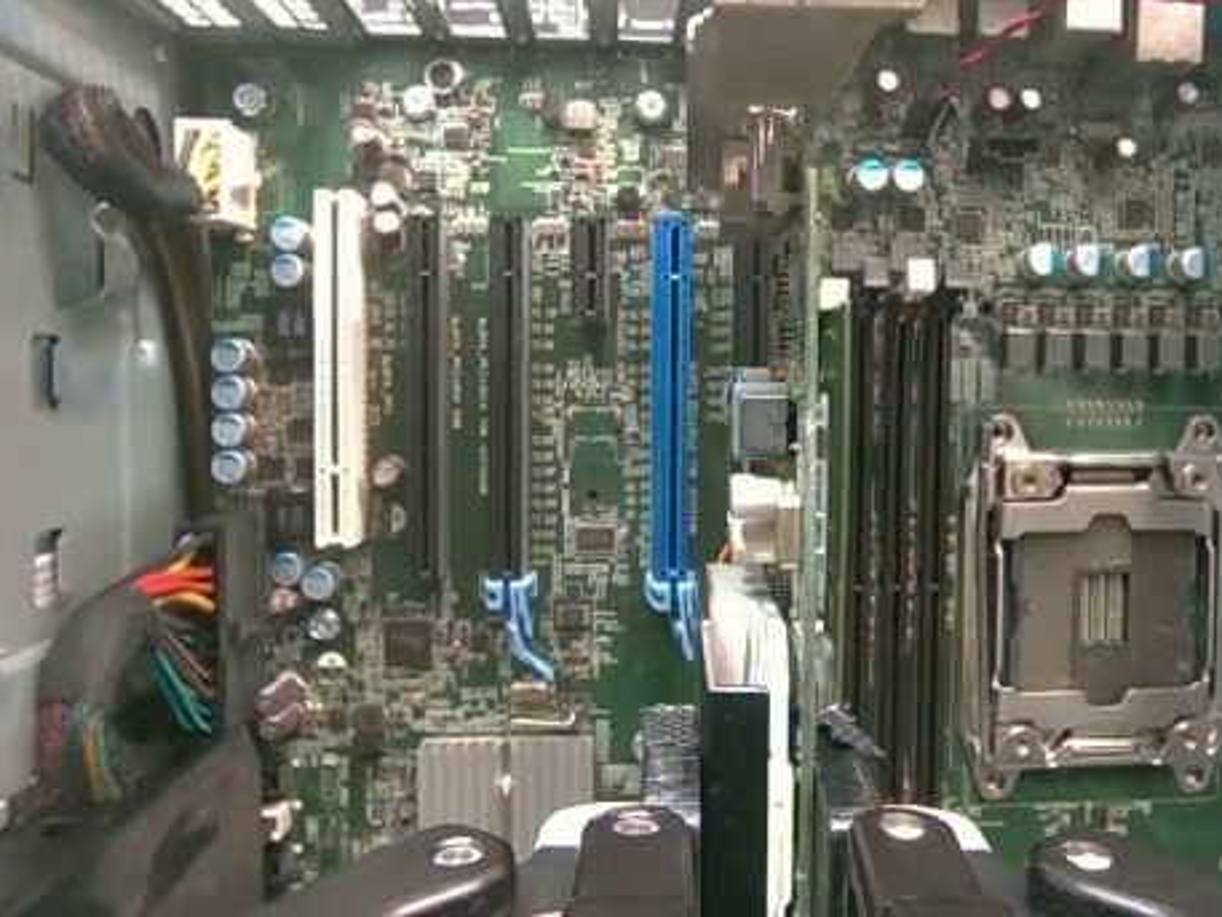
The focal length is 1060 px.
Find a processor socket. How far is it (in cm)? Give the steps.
Position in the image: (1097, 562)
Edges: (1098, 453), (1098, 765)
Apparent size = 765 - 453 = 312 px
True size: about 8.4 cm
Distance = focal length * true size / apparent size = 1060 * 8.4 / 312 = 28.5 cm
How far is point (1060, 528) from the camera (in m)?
0.275
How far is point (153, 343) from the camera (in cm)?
24.9
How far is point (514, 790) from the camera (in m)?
0.267
